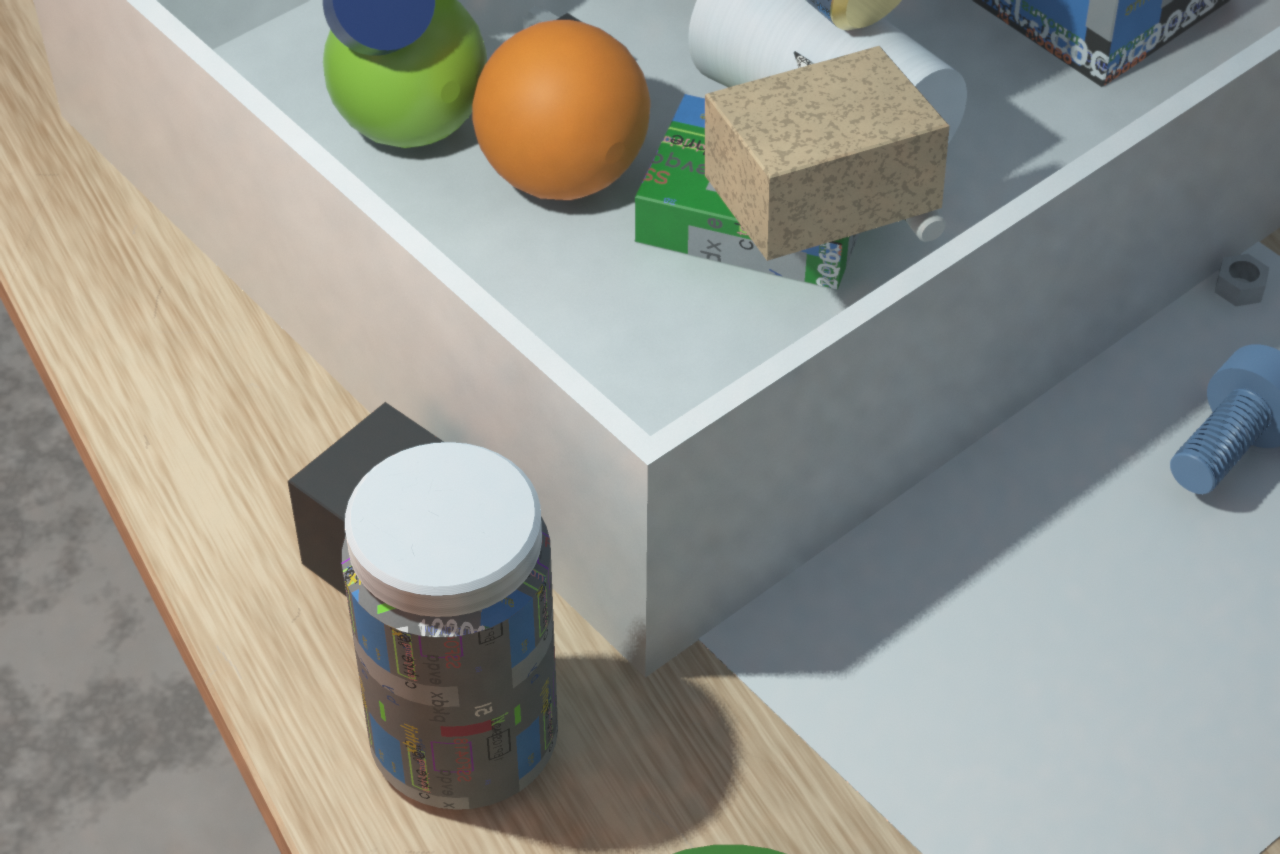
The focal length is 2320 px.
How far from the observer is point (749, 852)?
30.20 inches

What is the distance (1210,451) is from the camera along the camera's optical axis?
876 millimetres

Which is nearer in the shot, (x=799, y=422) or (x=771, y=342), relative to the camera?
(x=799, y=422)

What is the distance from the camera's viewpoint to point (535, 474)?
32.53 inches

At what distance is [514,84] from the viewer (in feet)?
3.116

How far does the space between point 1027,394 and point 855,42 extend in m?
0.162

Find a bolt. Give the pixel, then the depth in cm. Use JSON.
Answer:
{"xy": [1233, 418], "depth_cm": 88.6}

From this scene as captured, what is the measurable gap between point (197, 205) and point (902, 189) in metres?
0.295

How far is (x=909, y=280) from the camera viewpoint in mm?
806

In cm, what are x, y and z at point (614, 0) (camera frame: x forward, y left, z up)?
(108.9, 1.2, 20.0)

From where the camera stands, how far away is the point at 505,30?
107.5 cm

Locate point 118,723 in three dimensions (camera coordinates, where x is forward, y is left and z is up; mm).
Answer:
(1623, 364, -207)

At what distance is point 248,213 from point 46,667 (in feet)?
2.701

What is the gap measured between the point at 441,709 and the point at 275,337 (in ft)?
0.825

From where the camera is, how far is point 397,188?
3.298 feet

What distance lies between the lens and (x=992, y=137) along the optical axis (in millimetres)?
1028

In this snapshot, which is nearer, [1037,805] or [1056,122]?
[1037,805]

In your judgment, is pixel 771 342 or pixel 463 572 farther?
pixel 771 342

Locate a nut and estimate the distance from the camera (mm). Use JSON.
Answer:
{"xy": [1243, 271], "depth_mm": 971}
